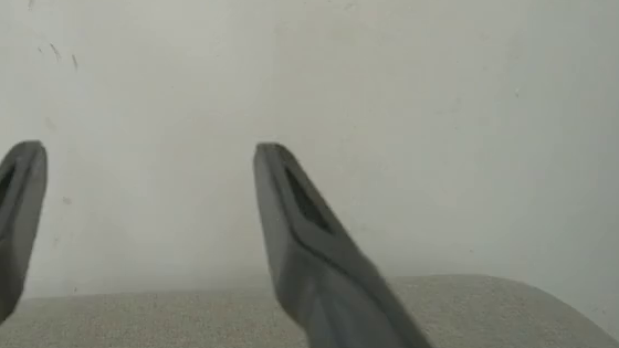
Pixel 468,192 is more remote from the camera than pixel 102,203 by 8.3 centimeters.
The vector from pixel 541,154 to pixel 468,192 has a length of 8.0 centimeters.
The depth of pixel 541,154 is 62.9 centimeters.
The picture puts pixel 344,132 at a depth of 57.3 centimeters.
